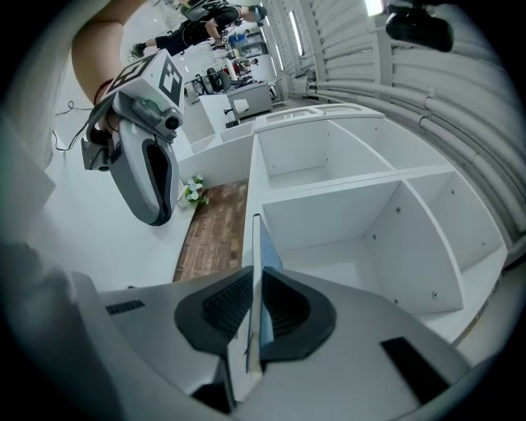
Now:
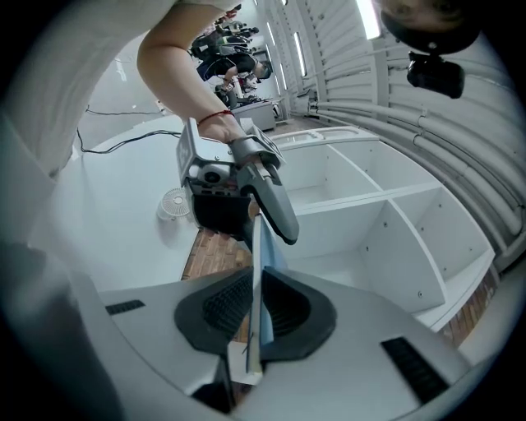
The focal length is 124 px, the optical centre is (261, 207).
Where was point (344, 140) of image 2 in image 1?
[347, 115]
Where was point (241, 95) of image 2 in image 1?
[235, 78]
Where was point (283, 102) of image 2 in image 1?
[280, 83]
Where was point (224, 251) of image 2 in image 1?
[219, 240]
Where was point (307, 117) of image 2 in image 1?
[306, 98]
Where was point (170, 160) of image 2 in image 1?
hidden
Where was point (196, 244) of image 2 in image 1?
[190, 234]
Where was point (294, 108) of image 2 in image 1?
[292, 89]
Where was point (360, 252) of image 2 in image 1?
[366, 240]
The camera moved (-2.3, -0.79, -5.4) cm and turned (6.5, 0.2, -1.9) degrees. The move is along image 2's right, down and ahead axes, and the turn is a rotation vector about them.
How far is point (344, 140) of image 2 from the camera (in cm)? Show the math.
Match in image 1: (347, 115)
Lens distortion: too large to triangulate
Depth by eye ≈ 51.1 cm
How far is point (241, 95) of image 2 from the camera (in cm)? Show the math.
Match in image 1: (235, 78)
Lens distortion: too large to triangulate
Depth by eye ≈ 269.5 cm
